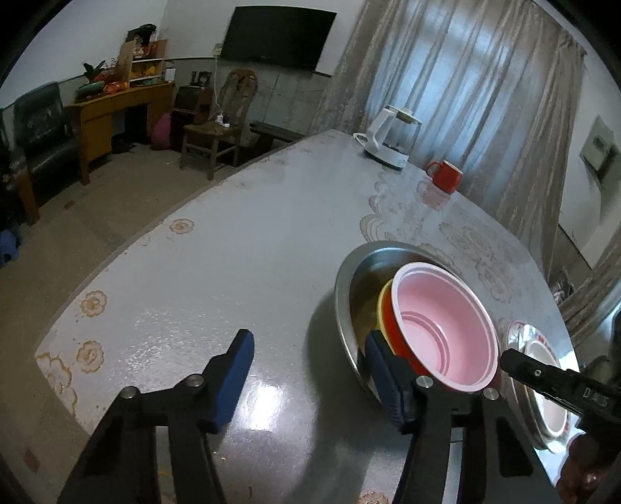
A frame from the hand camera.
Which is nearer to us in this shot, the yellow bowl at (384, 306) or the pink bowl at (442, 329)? yellow bowl
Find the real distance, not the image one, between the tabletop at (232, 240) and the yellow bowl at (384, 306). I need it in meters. 0.156
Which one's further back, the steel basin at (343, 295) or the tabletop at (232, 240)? tabletop
